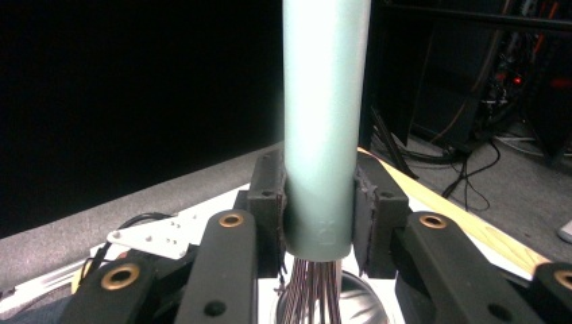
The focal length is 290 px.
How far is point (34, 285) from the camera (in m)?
1.122
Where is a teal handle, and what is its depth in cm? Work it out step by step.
Position in the image: (324, 122)
Edge pixels: (285, 130), (358, 130)
Apparent size = 358 − 285 = 73 px
Physical size ≈ 2.2 cm
Depth = focal length × physical size / apparent size = 290 × 2.2 / 73 = 8.7 cm
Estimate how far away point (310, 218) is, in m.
0.091
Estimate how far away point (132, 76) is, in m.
1.059
